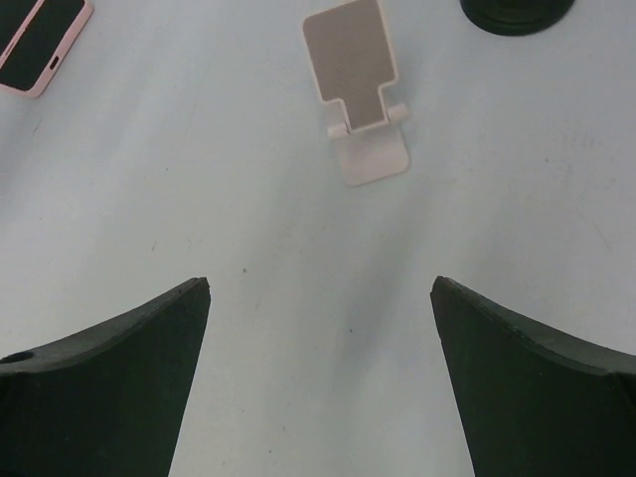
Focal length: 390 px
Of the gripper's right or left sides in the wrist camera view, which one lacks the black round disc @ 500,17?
left
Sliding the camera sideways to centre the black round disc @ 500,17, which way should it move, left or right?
right
